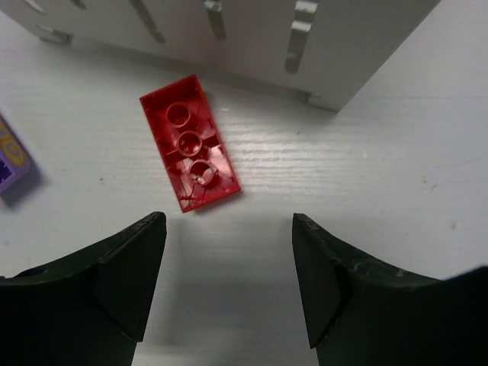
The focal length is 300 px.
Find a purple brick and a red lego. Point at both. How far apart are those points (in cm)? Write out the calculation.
Purple brick: at (14, 159), depth ≈ 16.4 cm
Red lego: at (187, 136), depth ≈ 15.4 cm
Offset in the image plane ≈ 9.8 cm
Depth offset = 16.4 − 15.4 = 1.0 cm
Distance = √(offset in the image plane² + depth offset²) = √(9.8² + 1.0²) = 9.9 cm
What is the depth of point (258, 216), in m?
0.17
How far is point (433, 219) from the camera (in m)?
0.16
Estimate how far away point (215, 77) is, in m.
0.17
